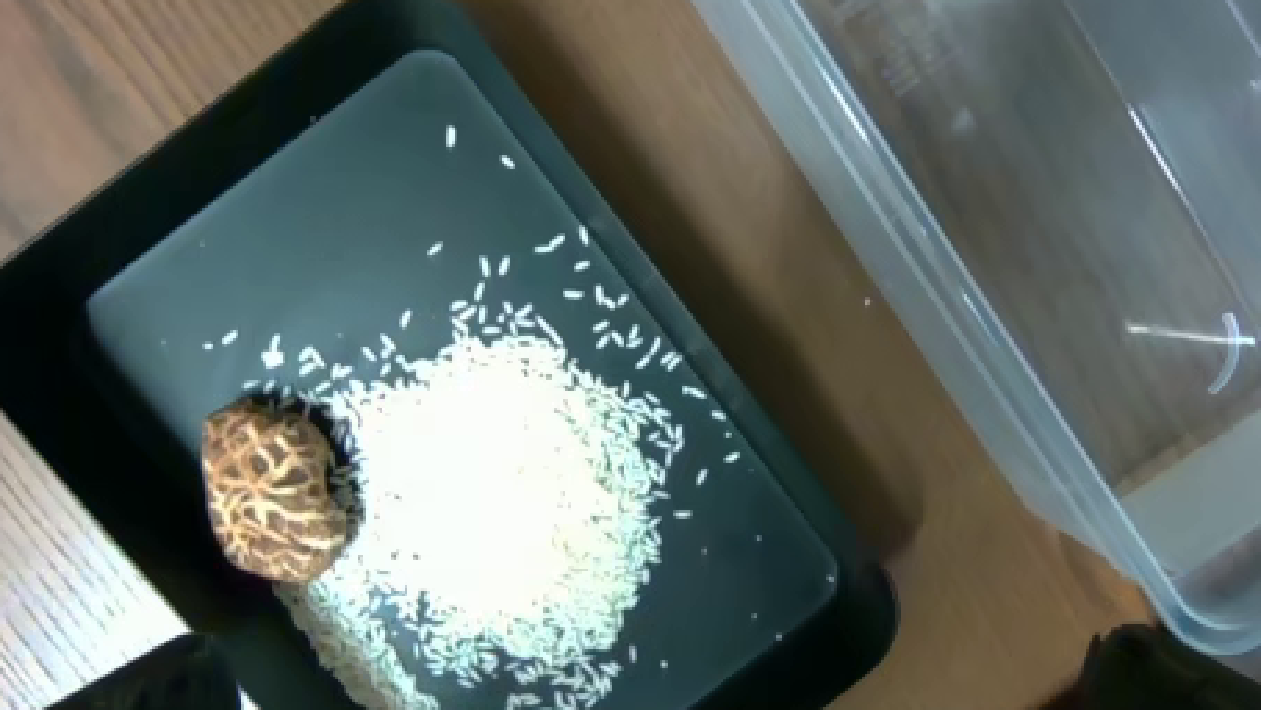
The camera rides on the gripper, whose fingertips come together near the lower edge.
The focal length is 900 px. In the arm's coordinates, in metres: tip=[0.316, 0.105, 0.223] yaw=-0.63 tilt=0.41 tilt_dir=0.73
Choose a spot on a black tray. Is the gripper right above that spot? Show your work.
Black tray: at (253, 245)
Spot straight below the gripper: (600, 417)
Offset right in the image ≈ -0.121 m
Offset up in the image ≈ 0.059 m
Image right, in the arm's axes = (cos(yaw), sin(yaw)) = (cos(-0.63), sin(-0.63)) = (0.808, -0.589)
Image up, in the arm's axes = (-sin(yaw), cos(yaw)) = (0.589, 0.808)
Move = offset right × image right + offset up × image up = -0.121 × (0.808, -0.589) + 0.059 × (0.589, 0.808) = (-0.063, 0.119) m
Target = tip + move = (0.316, 0.105) + (-0.063, 0.119) = (0.253, 0.224) m
Distance to move = √((-0.063)² + 0.119²) = 0.135 m
Lined up (within 0.02 m)? 0.135 ≥ 0.02, so no
